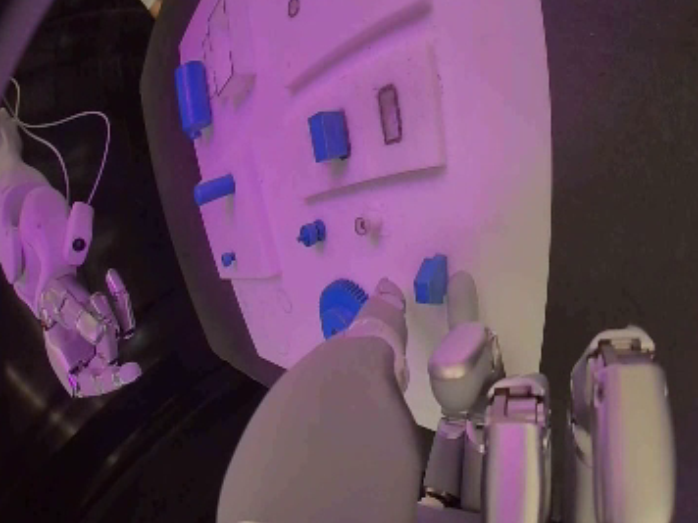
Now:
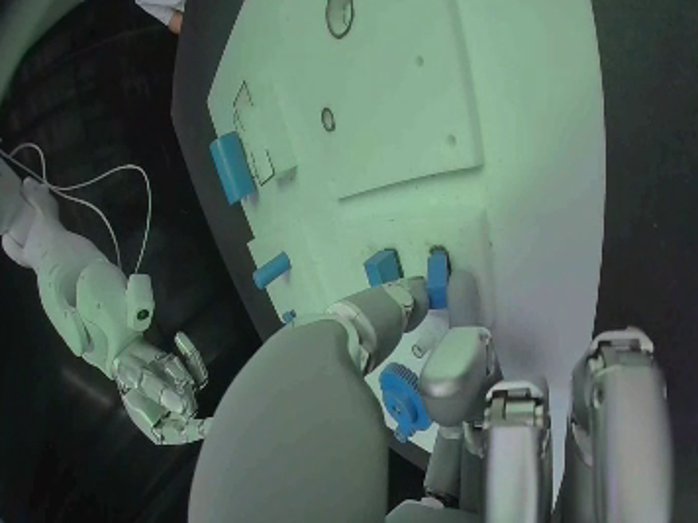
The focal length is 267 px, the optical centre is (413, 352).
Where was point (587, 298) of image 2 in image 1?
[543, 108]
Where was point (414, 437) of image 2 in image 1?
hidden
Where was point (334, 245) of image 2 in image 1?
[281, 148]
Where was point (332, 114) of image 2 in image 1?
[298, 0]
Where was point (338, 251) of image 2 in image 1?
[284, 152]
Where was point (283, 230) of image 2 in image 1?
[232, 150]
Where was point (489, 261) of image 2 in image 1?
[438, 91]
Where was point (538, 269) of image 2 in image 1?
[489, 88]
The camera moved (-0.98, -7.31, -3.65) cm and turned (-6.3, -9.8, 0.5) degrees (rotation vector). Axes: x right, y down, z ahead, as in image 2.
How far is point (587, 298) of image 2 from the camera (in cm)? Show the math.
Same point in image 1: (543, 108)
Lens distortion: too large to triangulate
Depth ~ 10.3 cm
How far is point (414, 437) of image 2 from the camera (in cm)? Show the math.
Same point in image 1: hidden, so can't triangulate
Depth ~ 31.0 cm
